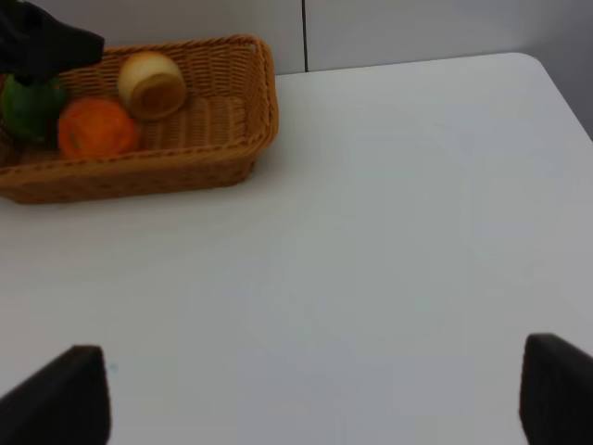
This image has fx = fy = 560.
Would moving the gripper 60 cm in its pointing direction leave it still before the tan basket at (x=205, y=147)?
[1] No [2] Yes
1

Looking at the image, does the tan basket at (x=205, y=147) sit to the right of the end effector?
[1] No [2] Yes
1

